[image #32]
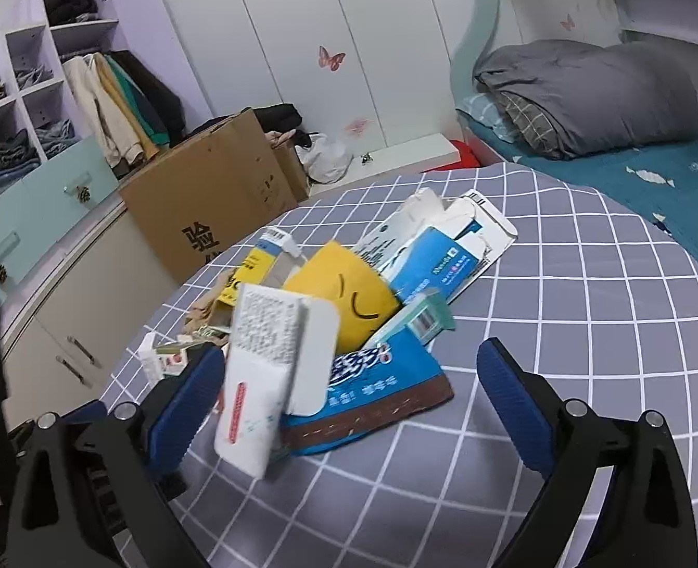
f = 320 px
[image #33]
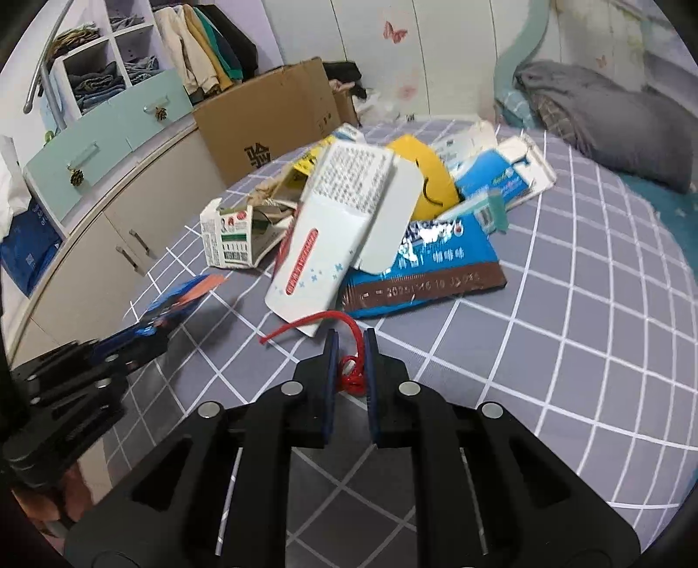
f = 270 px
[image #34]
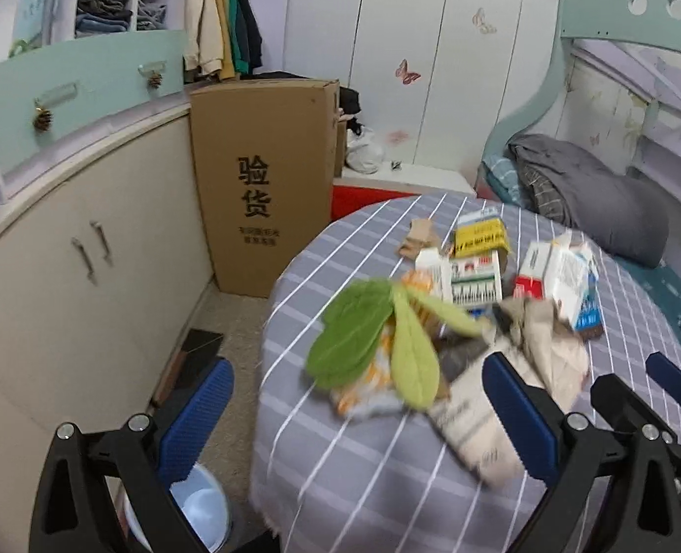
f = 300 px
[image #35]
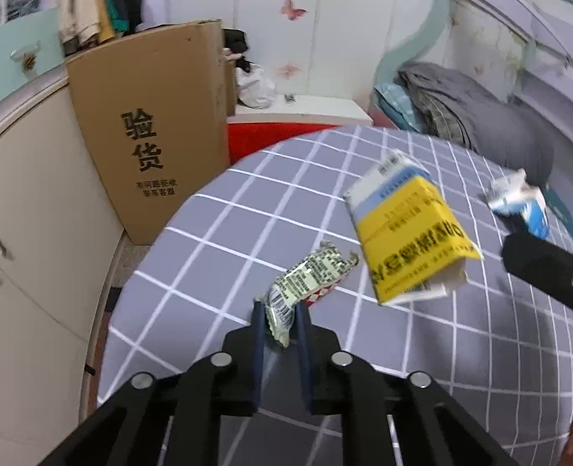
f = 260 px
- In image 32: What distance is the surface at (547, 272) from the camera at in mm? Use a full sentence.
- The surface at (547, 272) has a depth from the camera of 196 mm.
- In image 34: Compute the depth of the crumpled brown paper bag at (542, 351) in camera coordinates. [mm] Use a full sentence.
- In camera coordinates, the crumpled brown paper bag at (542, 351) has a depth of 179 mm.
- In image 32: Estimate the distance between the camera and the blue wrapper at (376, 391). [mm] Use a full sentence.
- The blue wrapper at (376, 391) sits 159 mm from the camera.
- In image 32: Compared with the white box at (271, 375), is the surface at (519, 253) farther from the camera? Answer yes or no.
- Yes
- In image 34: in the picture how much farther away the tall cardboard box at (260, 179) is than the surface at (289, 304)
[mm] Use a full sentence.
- With the surface at (289, 304) set to zero depth, the tall cardboard box at (260, 179) sits at 644 mm.
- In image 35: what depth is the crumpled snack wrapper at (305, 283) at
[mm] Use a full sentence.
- In camera coordinates, the crumpled snack wrapper at (305, 283) has a depth of 128 mm.
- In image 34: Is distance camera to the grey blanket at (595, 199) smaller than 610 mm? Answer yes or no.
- No
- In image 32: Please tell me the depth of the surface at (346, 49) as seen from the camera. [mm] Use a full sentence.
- The surface at (346, 49) appears at a camera distance of 1122 mm.
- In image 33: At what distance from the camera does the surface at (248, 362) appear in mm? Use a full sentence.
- Along the camera's viewing axis, the surface at (248, 362) is 147 mm out.
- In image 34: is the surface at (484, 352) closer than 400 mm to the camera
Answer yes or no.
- Yes
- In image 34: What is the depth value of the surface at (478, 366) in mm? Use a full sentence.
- The surface at (478, 366) appears at a camera distance of 193 mm.
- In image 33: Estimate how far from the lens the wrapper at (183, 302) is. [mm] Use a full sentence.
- Along the camera's viewing axis, the wrapper at (183, 302) is 132 mm out.
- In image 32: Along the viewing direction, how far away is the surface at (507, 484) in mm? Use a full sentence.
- Seen from the camera, the surface at (507, 484) lies at a depth of 116 mm.
